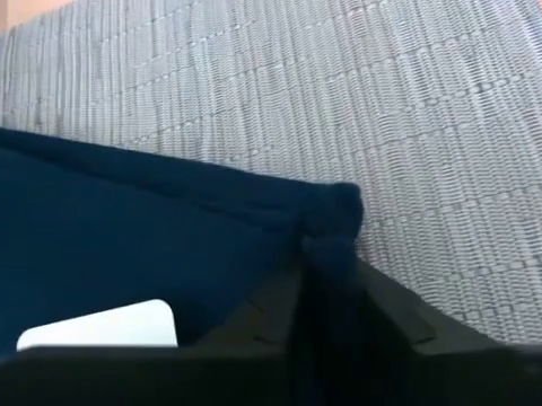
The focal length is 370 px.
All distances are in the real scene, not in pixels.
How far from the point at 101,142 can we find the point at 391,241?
0.122m

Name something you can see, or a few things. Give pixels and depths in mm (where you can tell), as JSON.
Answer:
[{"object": "navy napkin", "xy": [88, 259], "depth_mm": 131}, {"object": "white tag", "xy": [99, 327]}]

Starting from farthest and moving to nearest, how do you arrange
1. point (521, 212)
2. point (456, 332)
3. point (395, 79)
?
point (395, 79) → point (521, 212) → point (456, 332)

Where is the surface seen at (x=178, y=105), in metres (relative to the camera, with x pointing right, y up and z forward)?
(-0.036, 0.039, 0.146)

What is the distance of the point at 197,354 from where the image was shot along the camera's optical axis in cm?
3.4

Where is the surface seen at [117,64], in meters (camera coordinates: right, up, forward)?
(-0.067, 0.061, 0.161)

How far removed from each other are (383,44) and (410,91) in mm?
21

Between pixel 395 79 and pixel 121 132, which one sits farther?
pixel 121 132

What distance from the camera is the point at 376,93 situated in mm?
123

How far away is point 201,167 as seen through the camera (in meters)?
0.131

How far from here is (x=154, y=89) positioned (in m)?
0.152

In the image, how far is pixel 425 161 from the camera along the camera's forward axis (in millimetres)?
113

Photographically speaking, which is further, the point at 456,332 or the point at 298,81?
the point at 298,81

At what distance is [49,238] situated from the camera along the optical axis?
0.137 m

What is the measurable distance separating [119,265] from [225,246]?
0.127ft

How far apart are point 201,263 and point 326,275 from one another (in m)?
0.048

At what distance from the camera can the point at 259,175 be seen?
0.124m

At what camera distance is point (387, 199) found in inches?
4.46
